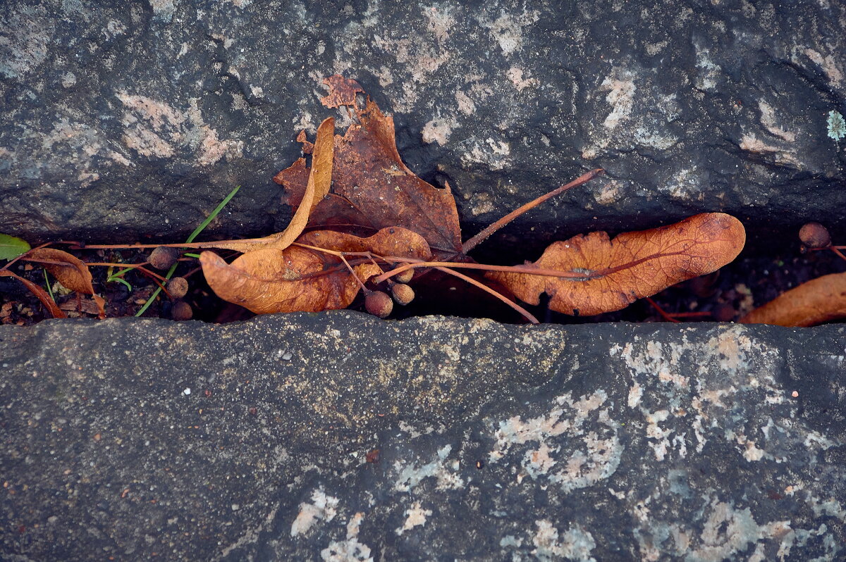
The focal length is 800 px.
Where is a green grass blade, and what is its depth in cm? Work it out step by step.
Location: (189, 241)
Edge pixels: (137, 315), (238, 185)
Apparent size = √((238 − 137)² + (315 − 185)²) = 165 px
Actual size ≈ 4.3 cm
Depth = focal length × actual size / apparent size = 800 × 4.3 / 165 = 20.8 cm
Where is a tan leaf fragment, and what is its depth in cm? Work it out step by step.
Location: (629, 263)
Edge pixels: (512, 291), (745, 236)
Apparent size = √((745 − 512)² + (291 − 236)²) = 239 px
Actual size ≈ 6.1 cm
Depth = focal length × actual size / apparent size = 800 × 6.1 / 239 = 20.4 cm
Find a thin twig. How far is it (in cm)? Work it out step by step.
Location: (490, 267)
Edge pixels: (375, 278), (603, 273)
Apparent size = √((603 − 375)² + (278 − 273)²) = 228 px
Actual size ≈ 5.9 cm
Depth = focal length × actual size / apparent size = 800 × 5.9 / 228 = 20.7 cm
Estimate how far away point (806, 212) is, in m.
0.204
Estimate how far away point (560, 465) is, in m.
0.177
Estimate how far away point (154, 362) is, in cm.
18.1
